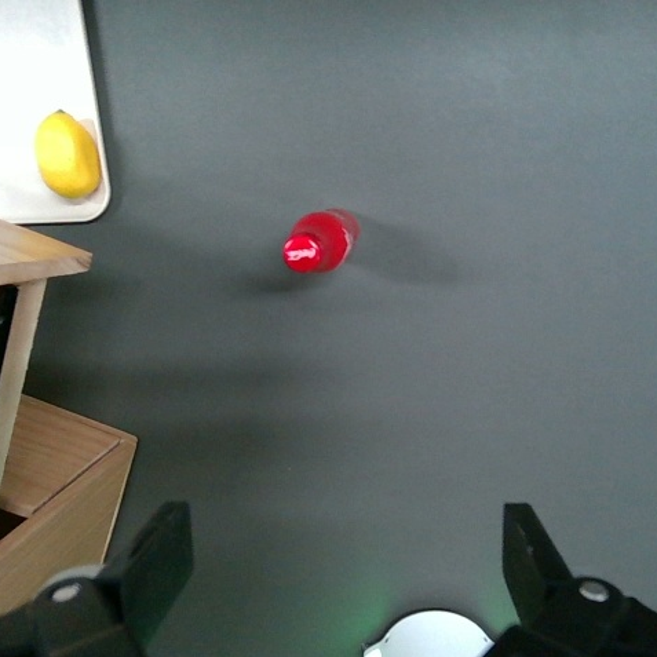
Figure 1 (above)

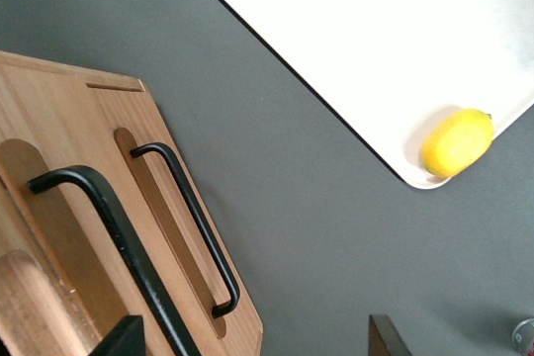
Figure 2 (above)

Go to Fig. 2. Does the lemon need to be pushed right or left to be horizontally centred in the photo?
left
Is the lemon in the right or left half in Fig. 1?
left
